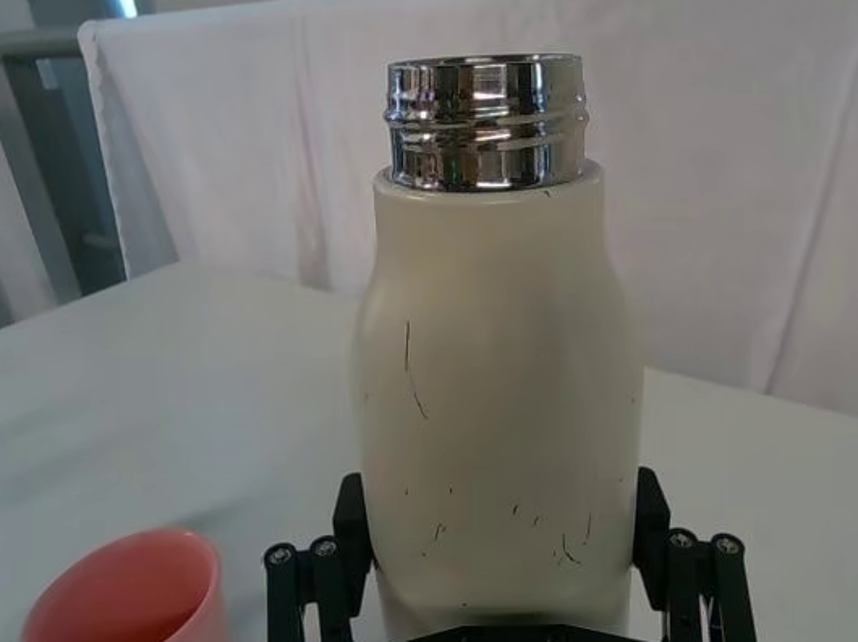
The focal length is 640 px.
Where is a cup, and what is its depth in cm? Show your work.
Position in the image: (120, 599)
Edge pixels: (41, 595), (222, 595)
Apparent size = 222 − 41 = 181 px
Physical size ≈ 7.0 cm
Distance = focal length × physical size ÷ apparent size = 640 × 7.0 ÷ 181 = 24.8 cm
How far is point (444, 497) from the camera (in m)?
0.129
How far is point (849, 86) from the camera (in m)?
0.422
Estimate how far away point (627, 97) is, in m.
0.508
